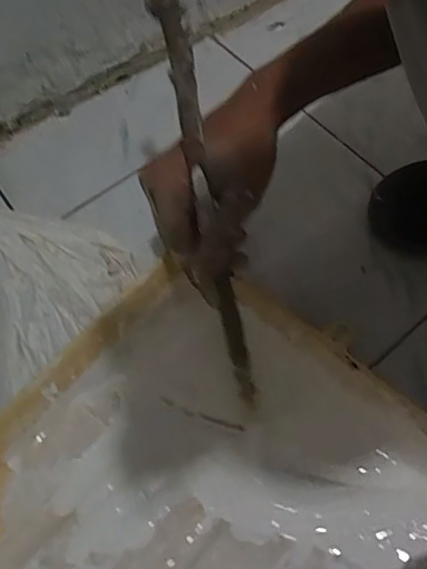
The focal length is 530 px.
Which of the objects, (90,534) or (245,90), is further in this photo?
(90,534)

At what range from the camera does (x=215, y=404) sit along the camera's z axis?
41.8cm

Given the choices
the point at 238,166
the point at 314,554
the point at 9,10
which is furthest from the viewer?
the point at 9,10

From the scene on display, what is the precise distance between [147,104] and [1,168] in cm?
16.6

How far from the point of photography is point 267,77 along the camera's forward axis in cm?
33.2

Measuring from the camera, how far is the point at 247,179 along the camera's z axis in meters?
0.324

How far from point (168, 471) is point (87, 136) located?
0.366m

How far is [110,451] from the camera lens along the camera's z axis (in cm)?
39.9

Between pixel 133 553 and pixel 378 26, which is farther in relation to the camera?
pixel 133 553

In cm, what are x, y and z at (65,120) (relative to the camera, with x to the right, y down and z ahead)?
(-16.2, -18.4, 59.5)

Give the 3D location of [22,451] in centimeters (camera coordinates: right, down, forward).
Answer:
(-13.0, 11.4, 40.2)

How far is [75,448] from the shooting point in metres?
0.402

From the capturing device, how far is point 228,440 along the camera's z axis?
1.317 ft

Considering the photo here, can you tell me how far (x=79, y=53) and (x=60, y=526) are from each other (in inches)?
17.63

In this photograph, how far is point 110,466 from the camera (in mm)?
394

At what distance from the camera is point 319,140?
0.525 meters

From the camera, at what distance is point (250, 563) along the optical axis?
1.182ft

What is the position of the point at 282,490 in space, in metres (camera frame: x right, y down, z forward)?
(0.050, 0.143, 0.384)

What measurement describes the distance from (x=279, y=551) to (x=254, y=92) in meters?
0.300

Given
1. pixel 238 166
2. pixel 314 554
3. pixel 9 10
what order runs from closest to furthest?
1. pixel 238 166
2. pixel 314 554
3. pixel 9 10

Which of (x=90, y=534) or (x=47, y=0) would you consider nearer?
(x=90, y=534)

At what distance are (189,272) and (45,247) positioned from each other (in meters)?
0.194

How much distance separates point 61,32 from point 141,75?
10.4 cm
